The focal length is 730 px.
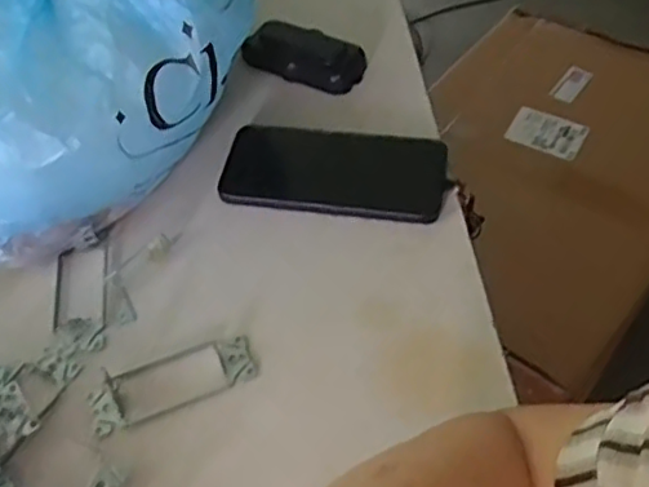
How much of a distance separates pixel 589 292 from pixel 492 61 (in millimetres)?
431

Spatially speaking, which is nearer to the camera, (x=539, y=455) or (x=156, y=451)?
(x=539, y=455)

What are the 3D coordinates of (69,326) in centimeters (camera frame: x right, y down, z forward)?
(-17.3, 5.6, 49.0)

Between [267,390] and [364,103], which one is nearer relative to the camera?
[267,390]

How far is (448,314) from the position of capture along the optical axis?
0.479 m

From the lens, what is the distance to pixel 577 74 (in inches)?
44.70

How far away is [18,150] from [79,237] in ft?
0.326

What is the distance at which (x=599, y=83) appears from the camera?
1.124m

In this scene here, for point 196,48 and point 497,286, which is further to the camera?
point 497,286

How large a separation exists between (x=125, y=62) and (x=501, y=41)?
88.9cm

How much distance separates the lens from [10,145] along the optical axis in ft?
1.430

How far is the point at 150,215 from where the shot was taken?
0.536m

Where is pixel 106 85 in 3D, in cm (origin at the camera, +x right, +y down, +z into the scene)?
(-13.5, -9.7, 45.1)

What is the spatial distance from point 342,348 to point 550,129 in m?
0.731

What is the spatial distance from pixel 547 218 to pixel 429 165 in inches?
19.92

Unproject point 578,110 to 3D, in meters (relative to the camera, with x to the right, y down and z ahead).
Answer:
(0.396, -0.207, 1.144)

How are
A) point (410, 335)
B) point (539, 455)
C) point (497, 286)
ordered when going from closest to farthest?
point (539, 455) → point (410, 335) → point (497, 286)

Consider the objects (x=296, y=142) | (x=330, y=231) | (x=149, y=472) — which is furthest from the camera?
(x=296, y=142)

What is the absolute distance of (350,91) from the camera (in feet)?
2.022

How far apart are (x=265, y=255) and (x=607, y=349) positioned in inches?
26.62

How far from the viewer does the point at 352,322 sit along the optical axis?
18.95 inches

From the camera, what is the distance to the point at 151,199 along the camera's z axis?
544 millimetres

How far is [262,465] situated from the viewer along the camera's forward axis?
42.7 centimetres
